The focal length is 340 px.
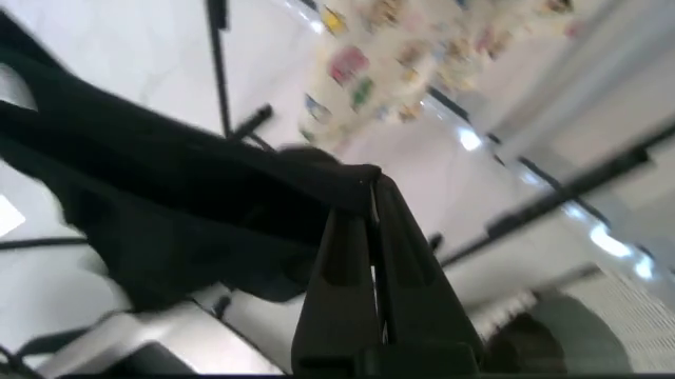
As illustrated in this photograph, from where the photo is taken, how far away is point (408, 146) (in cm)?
127.5

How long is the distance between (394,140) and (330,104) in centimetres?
89.5

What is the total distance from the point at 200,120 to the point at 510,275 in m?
1.151

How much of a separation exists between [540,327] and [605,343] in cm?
14.5

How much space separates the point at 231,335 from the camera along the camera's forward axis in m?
0.657

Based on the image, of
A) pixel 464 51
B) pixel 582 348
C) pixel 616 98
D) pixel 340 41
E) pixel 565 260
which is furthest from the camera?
pixel 565 260

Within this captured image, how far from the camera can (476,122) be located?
132.1 cm

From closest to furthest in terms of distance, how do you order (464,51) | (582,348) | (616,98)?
1. (464,51)
2. (582,348)
3. (616,98)

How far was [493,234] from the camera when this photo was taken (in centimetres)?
63.7

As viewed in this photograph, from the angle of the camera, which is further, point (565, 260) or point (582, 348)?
point (565, 260)

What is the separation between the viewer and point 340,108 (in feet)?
1.396

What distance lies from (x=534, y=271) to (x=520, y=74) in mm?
671

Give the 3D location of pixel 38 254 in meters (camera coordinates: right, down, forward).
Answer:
(-0.752, 0.164, 0.855)

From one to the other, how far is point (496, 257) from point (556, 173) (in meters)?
0.436

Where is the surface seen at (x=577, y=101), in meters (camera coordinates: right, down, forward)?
(0.728, -0.265, 1.017)

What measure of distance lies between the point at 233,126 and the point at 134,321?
69.4cm

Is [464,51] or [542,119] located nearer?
[464,51]

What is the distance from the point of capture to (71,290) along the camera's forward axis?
837mm

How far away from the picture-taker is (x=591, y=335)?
2.647 ft

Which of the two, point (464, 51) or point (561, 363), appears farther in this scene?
point (561, 363)

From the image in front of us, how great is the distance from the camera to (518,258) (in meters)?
1.160

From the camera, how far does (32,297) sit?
811 millimetres

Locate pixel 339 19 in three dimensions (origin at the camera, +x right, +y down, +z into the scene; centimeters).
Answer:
(0.4, -16.9, 33.7)
